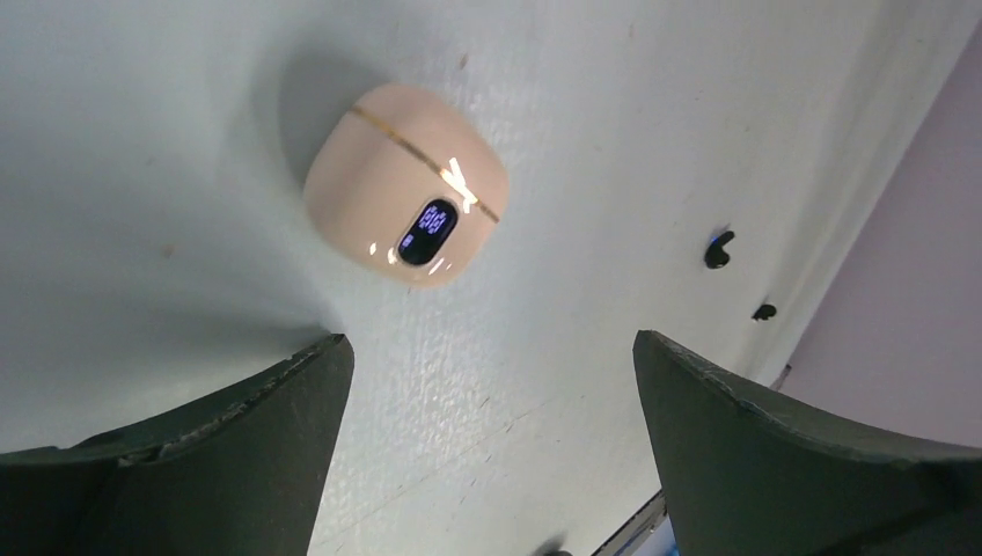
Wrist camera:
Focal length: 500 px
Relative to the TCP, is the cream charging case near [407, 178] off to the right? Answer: no
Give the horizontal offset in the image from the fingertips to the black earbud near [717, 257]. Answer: right: 14.8 cm
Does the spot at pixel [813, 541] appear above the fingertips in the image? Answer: no
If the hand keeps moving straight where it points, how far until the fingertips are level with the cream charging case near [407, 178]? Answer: about 0.6 cm
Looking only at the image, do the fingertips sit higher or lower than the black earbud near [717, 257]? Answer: lower
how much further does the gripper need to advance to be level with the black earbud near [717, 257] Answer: about 13.9 cm
